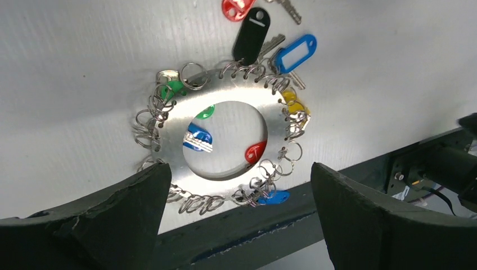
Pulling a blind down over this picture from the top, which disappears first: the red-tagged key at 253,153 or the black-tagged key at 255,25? the black-tagged key
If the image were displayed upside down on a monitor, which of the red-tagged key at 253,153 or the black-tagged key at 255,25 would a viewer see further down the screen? the black-tagged key
